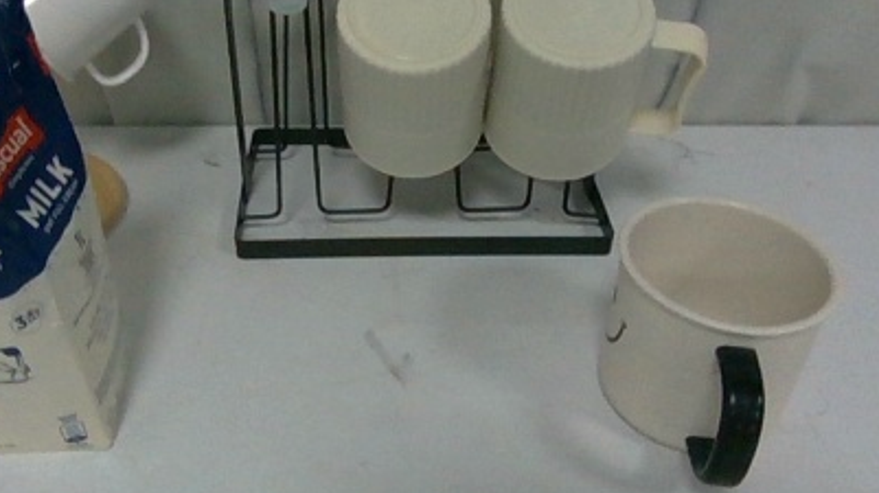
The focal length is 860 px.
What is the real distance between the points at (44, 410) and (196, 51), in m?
0.279
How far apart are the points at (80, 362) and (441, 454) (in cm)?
16.8
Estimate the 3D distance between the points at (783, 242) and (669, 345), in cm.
9.8
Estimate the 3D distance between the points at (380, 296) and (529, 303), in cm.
8.8
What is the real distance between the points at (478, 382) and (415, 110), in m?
0.151
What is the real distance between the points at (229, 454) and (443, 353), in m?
0.133
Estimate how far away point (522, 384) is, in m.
0.457
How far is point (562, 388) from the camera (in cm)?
43.5
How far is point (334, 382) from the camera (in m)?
0.459
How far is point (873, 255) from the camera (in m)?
0.535
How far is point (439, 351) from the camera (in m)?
0.464
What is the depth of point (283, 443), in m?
0.406
